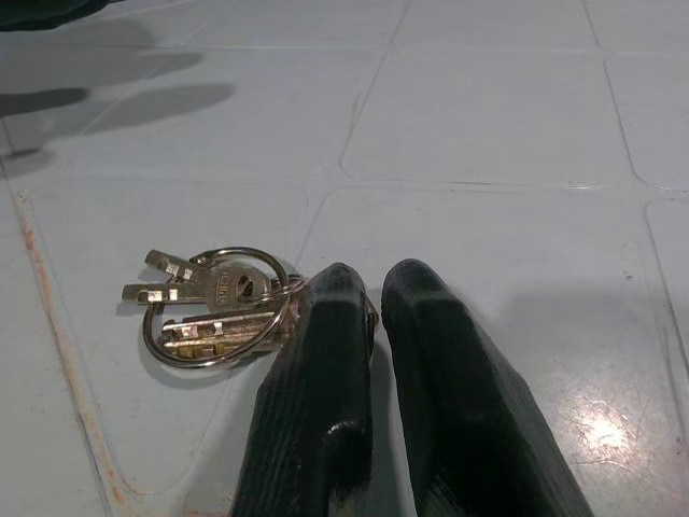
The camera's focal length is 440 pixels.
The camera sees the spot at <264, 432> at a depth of 61 mm.
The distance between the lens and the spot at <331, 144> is 177 mm.
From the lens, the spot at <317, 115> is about 193 mm away.
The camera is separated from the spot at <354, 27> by 234 mm.
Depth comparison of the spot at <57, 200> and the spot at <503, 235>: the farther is the spot at <57, 200>.
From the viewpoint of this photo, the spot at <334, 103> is 199 mm away.
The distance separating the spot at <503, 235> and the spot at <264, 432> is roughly 102 mm.
